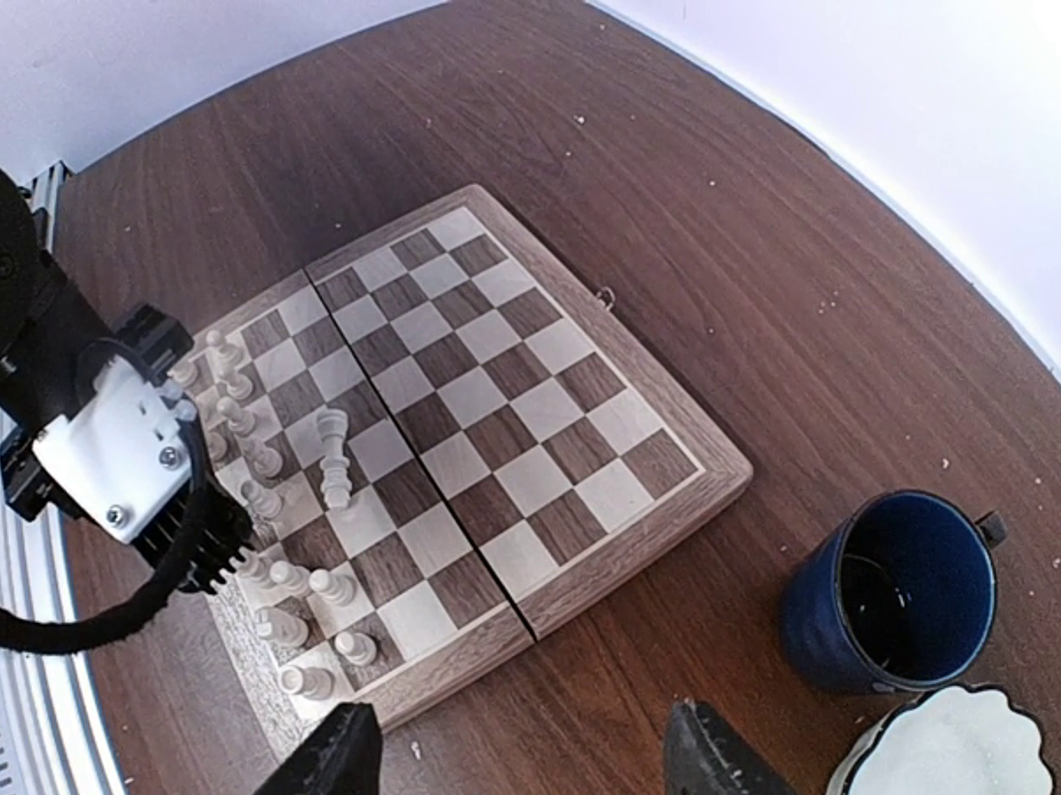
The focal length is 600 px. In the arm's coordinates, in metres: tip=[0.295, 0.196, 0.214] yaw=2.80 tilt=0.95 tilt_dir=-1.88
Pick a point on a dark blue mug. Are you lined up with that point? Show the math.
Dark blue mug: pixel (887, 611)
Where the gripper would land if it went straight down: (544, 737)
Offset right in the image ≈ 0.188 m
Offset up in the image ≈ 0.045 m
Image right, in the arm's axes = (cos(yaw), sin(yaw)) = (cos(2.80), sin(2.80)) = (-0.942, 0.335)
Image up, in the arm's axes = (-sin(yaw), cos(yaw)) = (-0.335, -0.942)
Move = offset right × image right + offset up × image up = 0.188 × (-0.942, 0.335) + 0.045 × (-0.335, -0.942) = (-0.192, 0.021) m
New position = tip + move = (0.295, 0.196) + (-0.192, 0.021) = (0.103, 0.217) m
Distance to move = √((-0.192)² + 0.021²) = 0.193 m
Lined up (within 0.02 m)? 0.193 ≥ 0.02, so no
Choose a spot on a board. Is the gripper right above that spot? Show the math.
Board: pixel (532, 458)
Where the gripper would land if it went straight down: (544, 737)
Offset right in the image ≈ -0.002 m
Offset up in the image ≈ 0.142 m
Image right, in the arm's axes = (cos(yaw), sin(yaw)) = (cos(2.80), sin(2.80)) = (-0.942, 0.335)
Image up, in the arm's axes = (-sin(yaw), cos(yaw)) = (-0.335, -0.942)
Move = offset right × image right + offset up × image up = -0.002 × (-0.942, 0.335) + 0.142 × (-0.335, -0.942) = (-0.046, -0.134) m
New position = tip + move = (0.295, 0.196) + (-0.046, -0.134) = (0.249, 0.062) m
Distance to move = √((-0.046)² + (-0.134)²) = 0.142 m
Lined up (within 0.02 m)? 0.142 ≥ 0.02, so no
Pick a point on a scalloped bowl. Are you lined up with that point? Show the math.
Scalloped bowl: pixel (951, 769)
Where the gripper would land if it went straight down: (544, 737)
Offset right in the image ≈ 0.199 m
Offset up in the image ≈ -0.047 m
Image right, in the arm's axes = (cos(yaw), sin(yaw)) = (cos(2.80), sin(2.80)) = (-0.942, 0.335)
Image up, in the arm's axes = (-sin(yaw), cos(yaw)) = (-0.335, -0.942)
Move = offset right × image right + offset up × image up = 0.199 × (-0.942, 0.335) + (-0.047) × (-0.335, -0.942) = (-0.172, 0.111) m
New position = tip + move = (0.295, 0.196) + (-0.172, 0.111) = (0.123, 0.307) m
Distance to move = √((-0.172)² + 0.111²) = 0.205 m
Lined up (within 0.02 m)? 0.205 ≥ 0.02, so no
